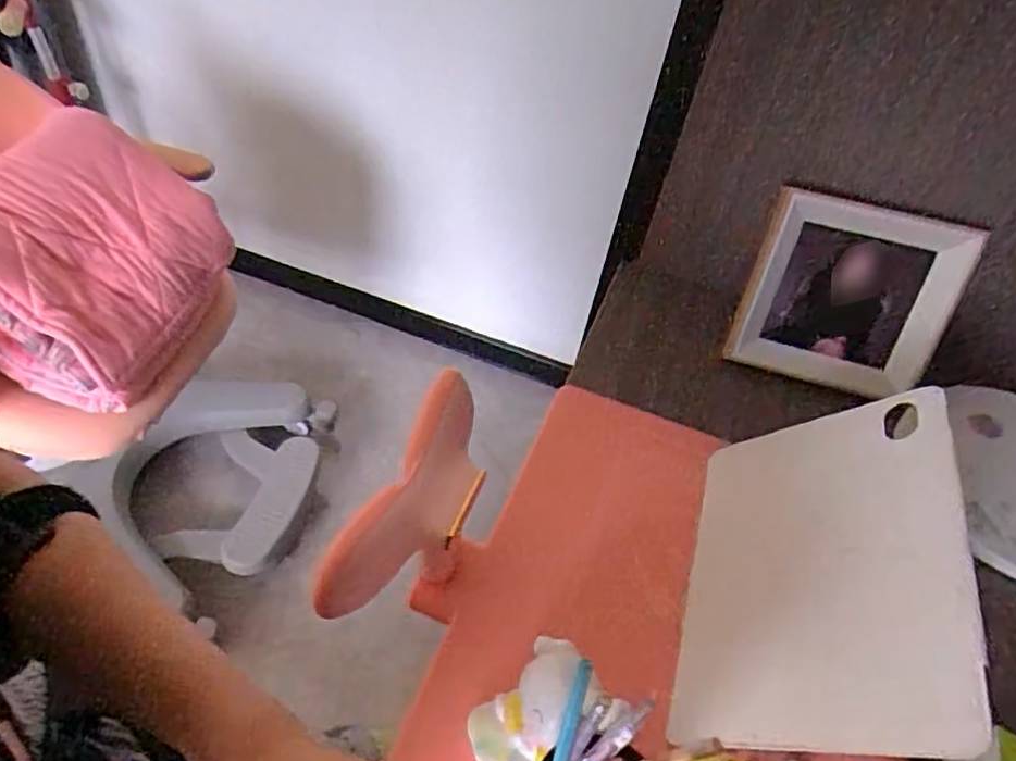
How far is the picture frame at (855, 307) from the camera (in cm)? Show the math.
Edges: (752, 269), (950, 322)
Real size ≈ 20.4 cm
Apparent size = √((950 − 752)² + (322 − 269)²) = 205 px
Focal length ≈ 680 px
Distance from the camera = focal length × real size ÷ apparent size = 680 × 20.4 ÷ 205 = 67.7 cm
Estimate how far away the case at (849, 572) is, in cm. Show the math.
Edges: (901, 393), (899, 758)
Real size ≈ 25.9 cm
Apparent size = √((901 − 899)² + (758 − 393)²) = 365 px
Distance from the camera = focal length × real size ÷ apparent size = 680 × 25.9 ÷ 365 = 48.3 cm
